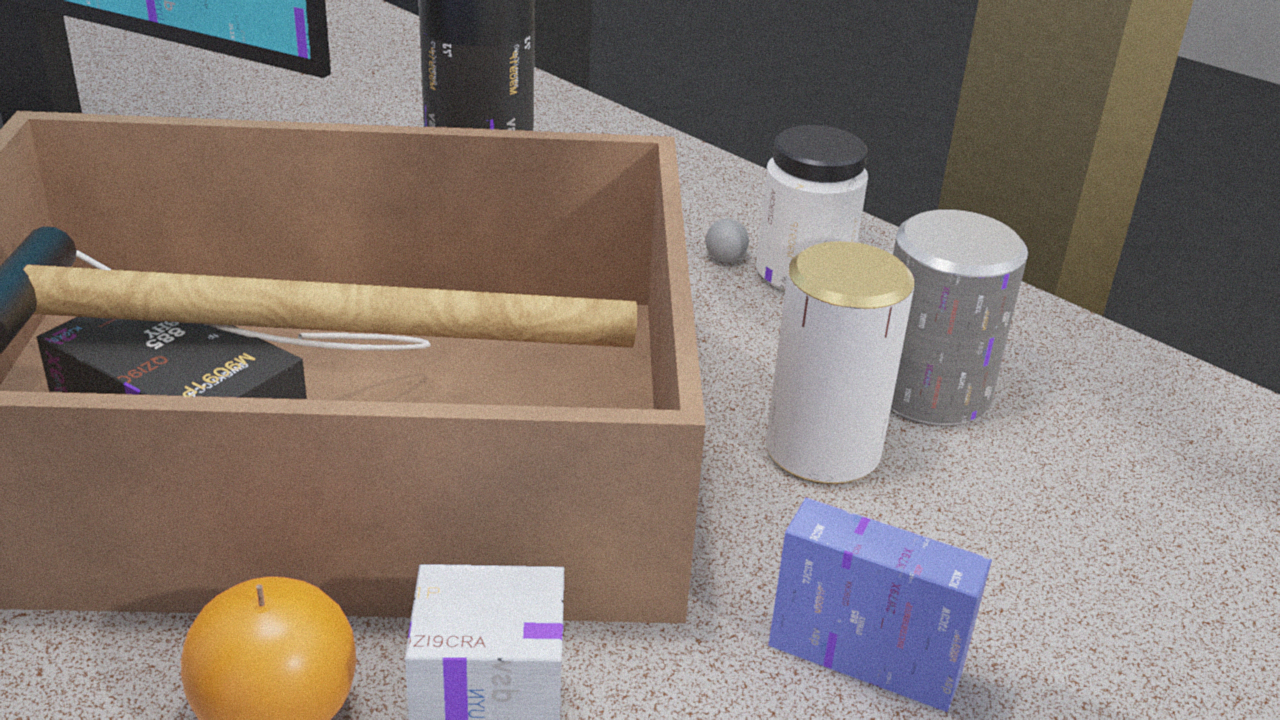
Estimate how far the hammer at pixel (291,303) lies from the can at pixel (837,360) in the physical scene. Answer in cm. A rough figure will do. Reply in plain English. I get 28 centimetres.
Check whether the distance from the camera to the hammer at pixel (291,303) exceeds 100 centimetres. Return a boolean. false
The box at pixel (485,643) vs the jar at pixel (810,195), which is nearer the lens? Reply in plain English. That's the box.
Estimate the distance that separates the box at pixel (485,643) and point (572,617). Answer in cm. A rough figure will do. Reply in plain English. Looks like 11 centimetres.
